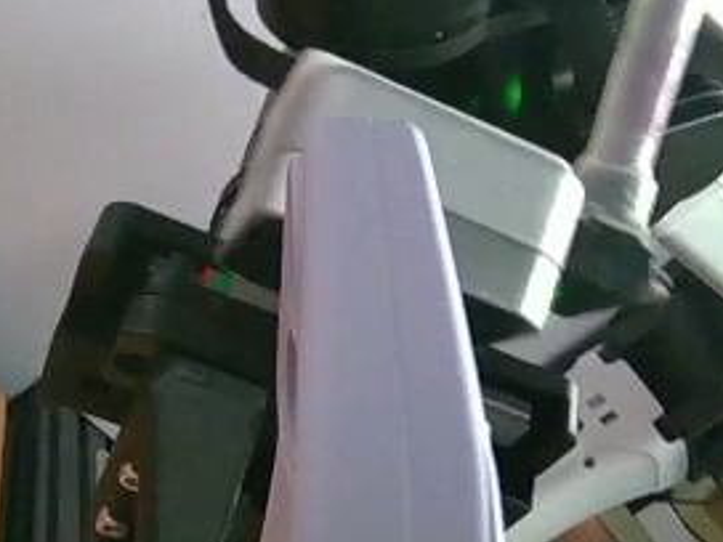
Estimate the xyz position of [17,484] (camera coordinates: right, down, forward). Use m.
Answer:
(-0.224, 0.140, 0.675)

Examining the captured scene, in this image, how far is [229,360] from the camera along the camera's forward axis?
0.184 m

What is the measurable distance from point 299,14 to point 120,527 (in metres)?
0.114

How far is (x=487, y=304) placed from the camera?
0.141m

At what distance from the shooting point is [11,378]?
0.760 metres

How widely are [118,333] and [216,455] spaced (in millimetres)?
42

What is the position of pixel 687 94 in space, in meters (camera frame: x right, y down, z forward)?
(0.085, -0.046, 0.271)

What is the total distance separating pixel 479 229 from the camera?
0.461 ft

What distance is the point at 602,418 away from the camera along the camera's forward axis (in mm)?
494

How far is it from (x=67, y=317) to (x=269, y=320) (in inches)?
1.67

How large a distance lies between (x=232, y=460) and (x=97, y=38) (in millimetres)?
538

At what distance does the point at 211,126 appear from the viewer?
2.326ft

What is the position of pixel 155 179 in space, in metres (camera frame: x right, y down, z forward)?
(-0.141, -0.063, 0.717)

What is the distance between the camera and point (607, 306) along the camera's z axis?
15.1 centimetres

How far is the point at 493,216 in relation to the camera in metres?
0.141

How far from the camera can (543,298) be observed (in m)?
0.143

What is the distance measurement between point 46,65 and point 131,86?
0.055 metres
